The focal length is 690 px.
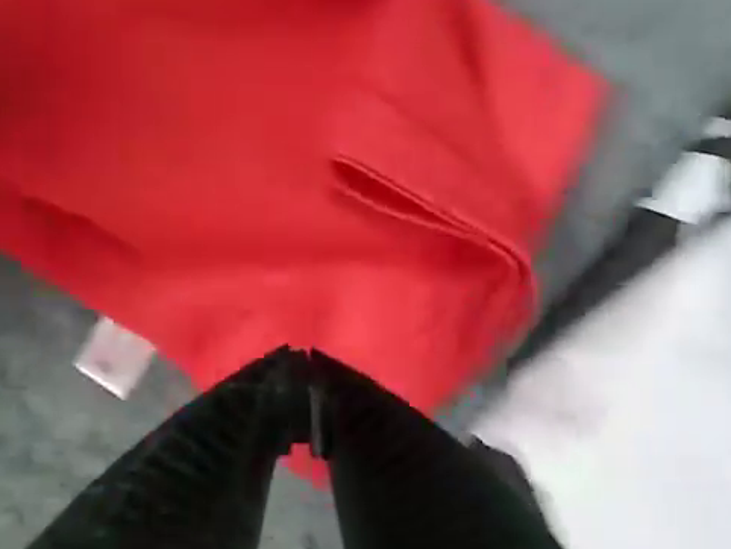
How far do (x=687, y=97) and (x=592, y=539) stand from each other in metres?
0.13

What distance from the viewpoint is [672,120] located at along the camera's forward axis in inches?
8.39

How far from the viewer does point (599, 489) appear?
0.610ft

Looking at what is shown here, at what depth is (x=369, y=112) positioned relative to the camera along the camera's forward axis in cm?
19.4

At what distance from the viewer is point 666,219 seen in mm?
206

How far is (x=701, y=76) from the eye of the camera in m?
0.21

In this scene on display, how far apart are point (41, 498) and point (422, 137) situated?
162mm

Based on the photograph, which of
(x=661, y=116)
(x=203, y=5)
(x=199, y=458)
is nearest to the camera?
(x=199, y=458)

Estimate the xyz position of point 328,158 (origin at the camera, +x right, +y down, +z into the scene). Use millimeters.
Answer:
(-10, -33, 194)

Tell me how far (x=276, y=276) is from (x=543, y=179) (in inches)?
3.36

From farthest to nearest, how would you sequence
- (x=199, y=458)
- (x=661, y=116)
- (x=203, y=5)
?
(x=661, y=116), (x=203, y=5), (x=199, y=458)

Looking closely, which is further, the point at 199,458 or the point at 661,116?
the point at 661,116

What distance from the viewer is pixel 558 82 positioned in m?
0.20

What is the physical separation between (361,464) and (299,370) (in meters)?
0.03

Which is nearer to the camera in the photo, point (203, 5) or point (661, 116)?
point (203, 5)

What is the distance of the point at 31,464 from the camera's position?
0.21 metres

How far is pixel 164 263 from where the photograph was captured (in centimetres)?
19.3

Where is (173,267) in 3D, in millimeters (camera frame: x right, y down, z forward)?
(-54, -2, 194)

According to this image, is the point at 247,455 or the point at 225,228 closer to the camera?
the point at 247,455

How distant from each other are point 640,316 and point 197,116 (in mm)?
132

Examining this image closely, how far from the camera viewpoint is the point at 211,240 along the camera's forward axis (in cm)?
19.0

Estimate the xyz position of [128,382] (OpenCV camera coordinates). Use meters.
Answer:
(-0.073, 0.033, 0.210)

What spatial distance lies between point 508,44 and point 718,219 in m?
0.08
